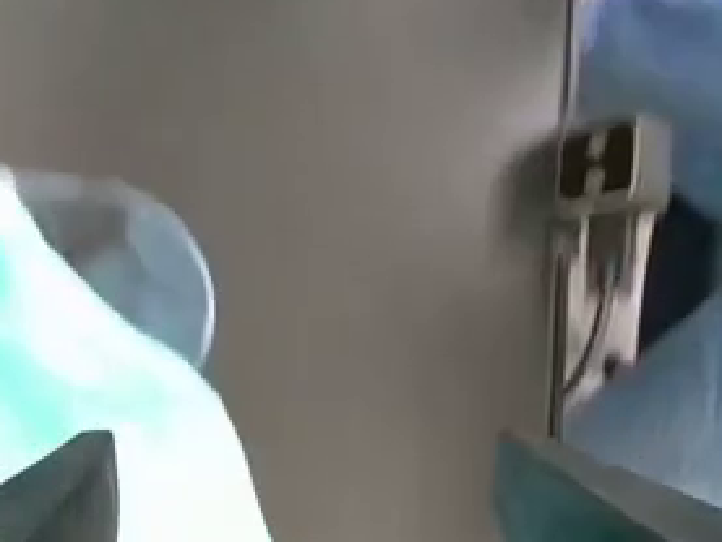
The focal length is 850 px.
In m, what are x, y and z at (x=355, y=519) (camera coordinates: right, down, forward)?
(-0.003, 0.106, 0.357)

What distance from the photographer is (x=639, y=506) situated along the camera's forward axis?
8.4 centimetres

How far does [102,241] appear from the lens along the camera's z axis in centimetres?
30.6

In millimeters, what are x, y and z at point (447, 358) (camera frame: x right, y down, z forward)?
(38, 41, 396)

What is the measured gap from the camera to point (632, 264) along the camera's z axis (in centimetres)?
42.3

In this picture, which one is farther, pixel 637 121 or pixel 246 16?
pixel 637 121

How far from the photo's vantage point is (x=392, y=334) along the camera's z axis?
37.9 cm

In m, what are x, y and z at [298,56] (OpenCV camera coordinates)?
(-0.028, -0.091, 0.369)

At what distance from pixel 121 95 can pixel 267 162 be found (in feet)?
0.22

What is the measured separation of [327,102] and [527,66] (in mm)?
126

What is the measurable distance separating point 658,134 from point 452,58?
0.10m

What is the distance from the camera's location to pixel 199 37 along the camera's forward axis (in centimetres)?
34.1

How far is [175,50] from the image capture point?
0.33m

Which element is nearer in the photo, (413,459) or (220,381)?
(220,381)

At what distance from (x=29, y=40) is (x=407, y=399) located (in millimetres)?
215

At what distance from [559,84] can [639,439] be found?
47.1 centimetres

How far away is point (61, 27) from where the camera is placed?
0.31 meters

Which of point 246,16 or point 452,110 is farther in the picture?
point 452,110

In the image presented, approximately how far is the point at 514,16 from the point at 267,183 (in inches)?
6.86

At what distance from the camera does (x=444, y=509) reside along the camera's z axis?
1.261ft

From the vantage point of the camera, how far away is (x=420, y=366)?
38.6 centimetres
